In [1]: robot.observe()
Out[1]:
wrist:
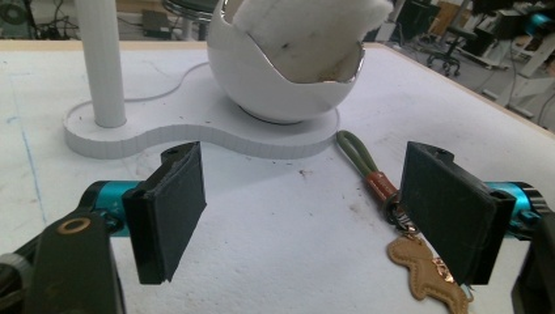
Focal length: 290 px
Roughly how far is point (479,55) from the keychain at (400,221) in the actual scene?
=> 442.2 centimeters
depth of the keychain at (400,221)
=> 21.4 centimeters
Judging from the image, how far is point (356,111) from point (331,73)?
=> 9.7 centimeters
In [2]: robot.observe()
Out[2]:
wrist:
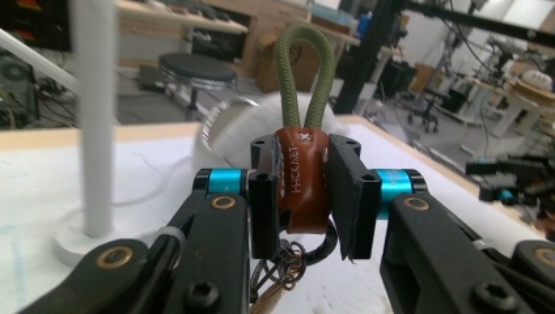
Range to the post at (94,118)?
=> 18.1 centimeters
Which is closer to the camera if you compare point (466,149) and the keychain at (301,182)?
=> the keychain at (301,182)
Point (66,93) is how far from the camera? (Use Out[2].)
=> 162.7 centimeters
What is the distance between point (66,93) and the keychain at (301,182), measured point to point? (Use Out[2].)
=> 199.5 centimeters
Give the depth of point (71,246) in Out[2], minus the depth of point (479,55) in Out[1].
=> -339.2 centimeters
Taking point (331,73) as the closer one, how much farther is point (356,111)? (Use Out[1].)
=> 8.2 centimeters
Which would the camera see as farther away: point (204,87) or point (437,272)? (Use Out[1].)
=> point (204,87)
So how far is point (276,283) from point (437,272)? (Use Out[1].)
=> 11.1 centimeters
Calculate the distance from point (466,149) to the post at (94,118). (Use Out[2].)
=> 376.8 centimeters
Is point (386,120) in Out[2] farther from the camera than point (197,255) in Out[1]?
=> yes
